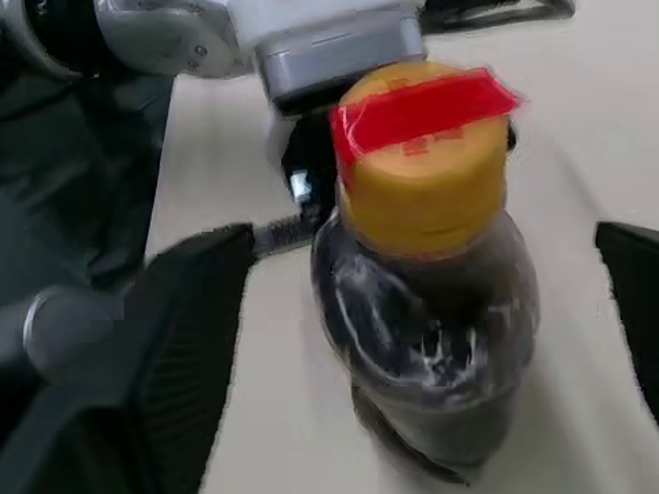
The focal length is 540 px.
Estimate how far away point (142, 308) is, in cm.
6.8
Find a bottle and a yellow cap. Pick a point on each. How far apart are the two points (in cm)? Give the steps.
Bottle: pixel (425, 283), depth ≈ 10.4 cm
Yellow cap: pixel (422, 202), depth ≈ 8.4 cm
Offset in the image plane ≈ 1.6 cm
Depth offset = 10.4 - 8.4 = 2.0 cm
Straight-line distance = √(offset in the image plane² + depth offset²) = √(1.6² + 2.0²) = 2.6 cm
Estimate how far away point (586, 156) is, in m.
0.280
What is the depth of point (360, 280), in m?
0.110
